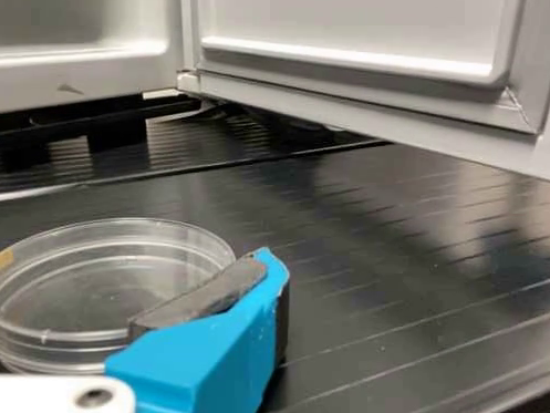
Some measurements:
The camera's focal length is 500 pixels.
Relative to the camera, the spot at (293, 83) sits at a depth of 35 cm.
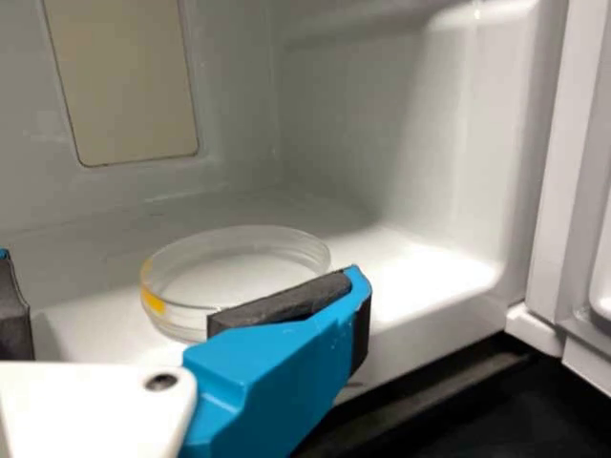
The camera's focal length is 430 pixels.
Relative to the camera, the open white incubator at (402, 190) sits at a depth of 30 cm.
